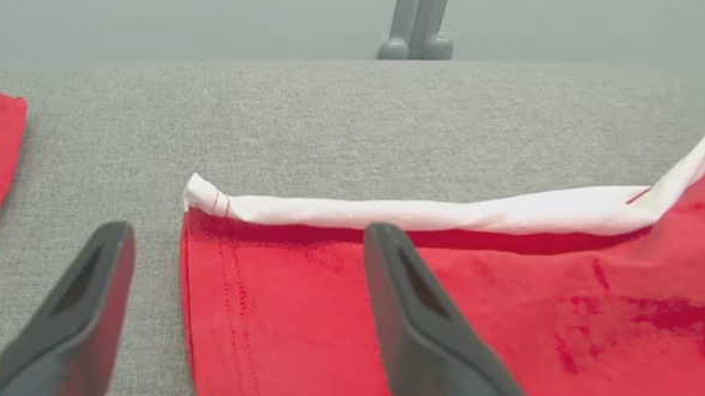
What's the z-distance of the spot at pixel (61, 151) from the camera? approx. 25.3cm
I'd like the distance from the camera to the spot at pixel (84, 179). approx. 24.0cm
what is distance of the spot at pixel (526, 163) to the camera approx. 30.4cm
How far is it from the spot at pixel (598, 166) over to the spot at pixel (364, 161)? approx. 11.6cm
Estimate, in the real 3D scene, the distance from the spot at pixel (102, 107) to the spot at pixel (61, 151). approx. 4.5cm
